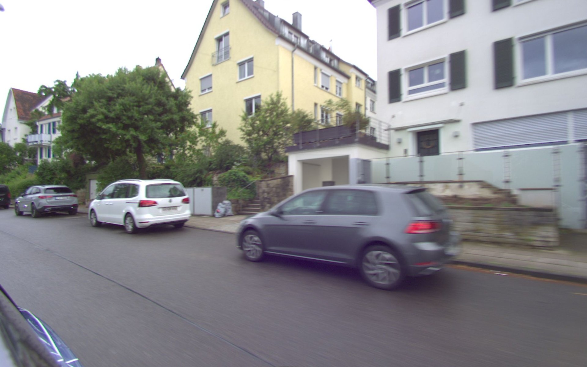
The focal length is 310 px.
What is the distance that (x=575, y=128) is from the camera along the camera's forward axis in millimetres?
9985

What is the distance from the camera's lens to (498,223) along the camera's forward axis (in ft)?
21.4

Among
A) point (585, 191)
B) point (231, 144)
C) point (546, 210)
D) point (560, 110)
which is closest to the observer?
point (546, 210)

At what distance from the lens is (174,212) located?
9.87 m

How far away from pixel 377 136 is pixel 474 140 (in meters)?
3.96

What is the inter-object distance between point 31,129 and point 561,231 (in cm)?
5883

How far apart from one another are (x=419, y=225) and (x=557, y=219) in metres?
4.09

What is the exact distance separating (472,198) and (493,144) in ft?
6.99

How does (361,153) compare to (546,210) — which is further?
(361,153)

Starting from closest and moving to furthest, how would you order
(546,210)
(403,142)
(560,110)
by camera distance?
(546,210) < (560,110) < (403,142)

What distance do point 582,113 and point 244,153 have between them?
13.8 m

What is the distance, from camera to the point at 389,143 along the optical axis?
1397 centimetres

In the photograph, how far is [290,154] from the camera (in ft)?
57.4

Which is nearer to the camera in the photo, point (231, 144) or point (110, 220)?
point (110, 220)

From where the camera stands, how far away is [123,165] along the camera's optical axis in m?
24.5

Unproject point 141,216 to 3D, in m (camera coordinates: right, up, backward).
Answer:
(-4.43, -0.99, -9.19)

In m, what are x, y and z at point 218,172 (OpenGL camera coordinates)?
(-3.68, 0.51, -15.99)

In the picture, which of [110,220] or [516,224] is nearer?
[516,224]

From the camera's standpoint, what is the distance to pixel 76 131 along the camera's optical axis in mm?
17527

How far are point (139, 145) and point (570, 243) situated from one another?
21.2 metres

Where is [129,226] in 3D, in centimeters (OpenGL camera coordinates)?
(-499, -134, -952)

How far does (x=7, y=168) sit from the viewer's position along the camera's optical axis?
3968 cm

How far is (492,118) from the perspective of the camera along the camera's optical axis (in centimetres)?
1154
